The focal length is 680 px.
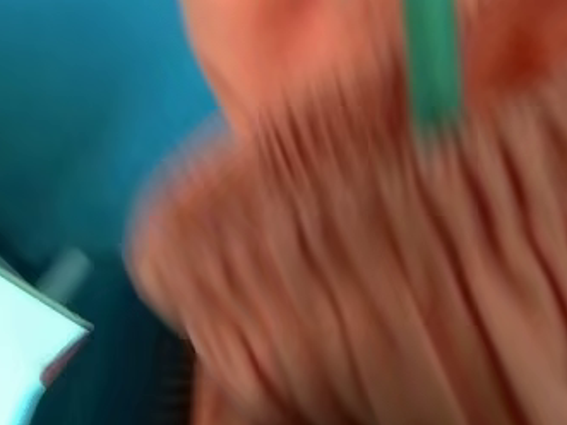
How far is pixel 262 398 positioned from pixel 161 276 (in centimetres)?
1.5

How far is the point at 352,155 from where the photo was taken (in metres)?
0.062

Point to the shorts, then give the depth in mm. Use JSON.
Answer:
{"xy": [394, 293], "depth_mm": 60}

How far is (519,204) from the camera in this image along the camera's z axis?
0.061m

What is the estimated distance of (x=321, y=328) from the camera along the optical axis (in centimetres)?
6.2

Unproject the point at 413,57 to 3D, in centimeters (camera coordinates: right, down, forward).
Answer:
(1.2, -1.4, 6.3)

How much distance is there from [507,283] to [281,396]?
2.3 cm

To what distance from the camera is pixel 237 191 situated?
0.065 metres

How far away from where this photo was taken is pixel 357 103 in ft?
0.212

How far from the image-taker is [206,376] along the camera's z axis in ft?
0.211

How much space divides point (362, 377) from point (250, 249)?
0.050ft

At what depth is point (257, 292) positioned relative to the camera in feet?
0.208

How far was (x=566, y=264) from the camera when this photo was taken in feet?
0.203

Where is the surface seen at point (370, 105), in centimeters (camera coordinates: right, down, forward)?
(0.8, -1.0, 6.5)
